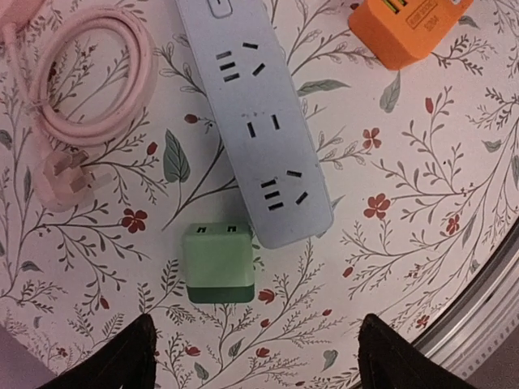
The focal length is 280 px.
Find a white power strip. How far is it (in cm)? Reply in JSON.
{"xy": [231, 36], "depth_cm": 12.5}
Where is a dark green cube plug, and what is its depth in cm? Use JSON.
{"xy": [216, 249], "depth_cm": 14.9}
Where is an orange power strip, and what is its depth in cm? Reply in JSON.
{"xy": [401, 30], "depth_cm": 12.4}
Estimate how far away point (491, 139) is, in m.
0.170
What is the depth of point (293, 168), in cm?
14.0
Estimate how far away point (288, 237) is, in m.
0.148
